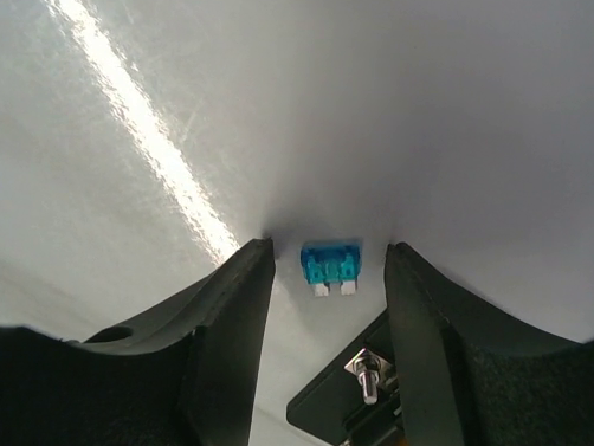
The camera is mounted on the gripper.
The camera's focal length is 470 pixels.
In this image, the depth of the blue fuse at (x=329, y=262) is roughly 14.5 centimeters.
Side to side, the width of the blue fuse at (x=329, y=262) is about 1.8 centimeters.
